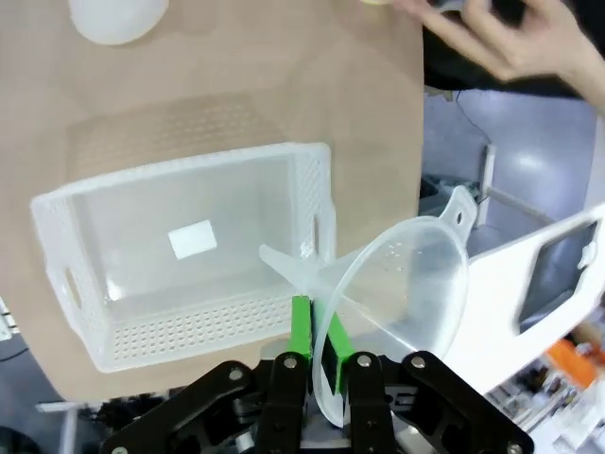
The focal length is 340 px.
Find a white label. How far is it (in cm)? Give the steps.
Location: (190, 240)
Endpoints: (172, 246), (213, 233)
Size in pixels = sqrt((213 - 172)^2 + (246 - 233)^2) = 43 px
True size: about 5.1 cm
Depth = focal length * true size / size in pixels = 340 * 5.1 / 43 = 40.3 cm
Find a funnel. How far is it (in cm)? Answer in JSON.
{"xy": [417, 290], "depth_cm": 17.5}
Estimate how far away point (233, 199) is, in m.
0.384
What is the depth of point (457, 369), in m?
0.758
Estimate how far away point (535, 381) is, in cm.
290.0
